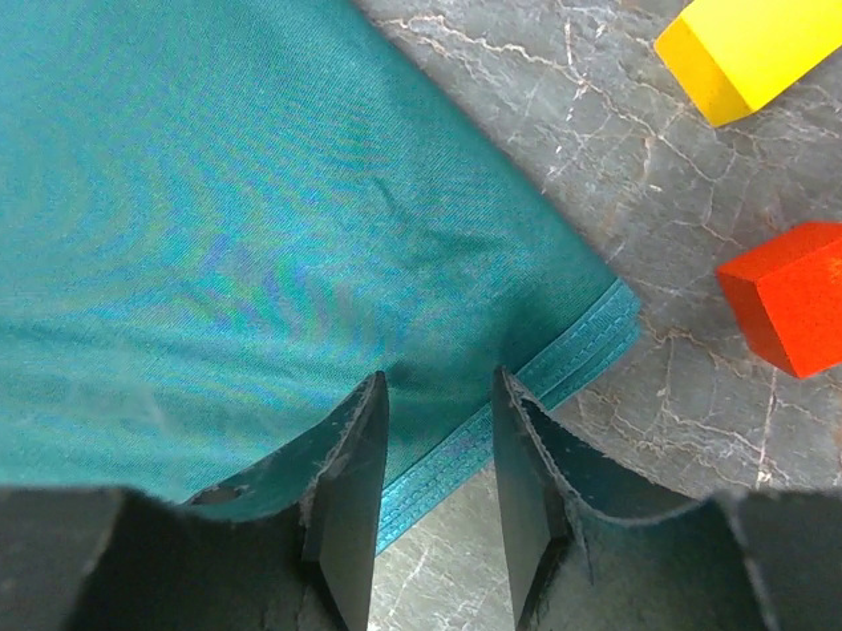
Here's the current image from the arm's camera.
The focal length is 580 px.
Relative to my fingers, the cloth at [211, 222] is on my left.
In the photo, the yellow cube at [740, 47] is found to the right of the gripper.
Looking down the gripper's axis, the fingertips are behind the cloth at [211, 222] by 4 cm.
